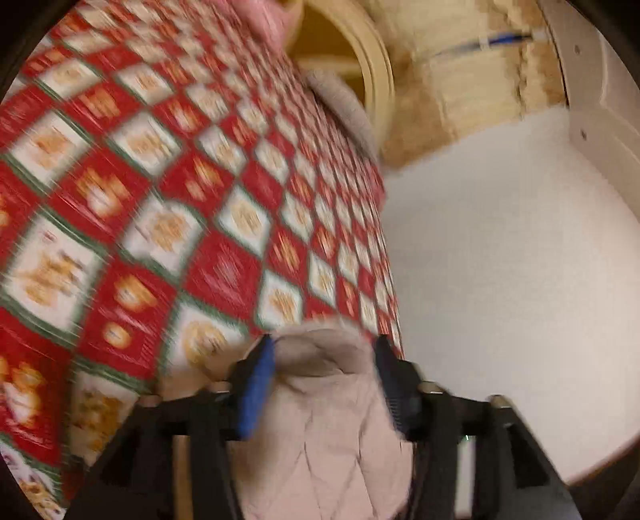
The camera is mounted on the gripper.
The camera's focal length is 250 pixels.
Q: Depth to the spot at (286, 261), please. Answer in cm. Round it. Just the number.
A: 38
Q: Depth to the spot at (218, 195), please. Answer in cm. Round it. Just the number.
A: 30
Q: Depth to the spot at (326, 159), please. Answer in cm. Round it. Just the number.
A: 77
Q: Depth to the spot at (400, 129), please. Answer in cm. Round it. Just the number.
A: 145
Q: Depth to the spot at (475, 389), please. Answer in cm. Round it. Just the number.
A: 112
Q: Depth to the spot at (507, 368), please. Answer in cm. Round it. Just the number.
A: 105
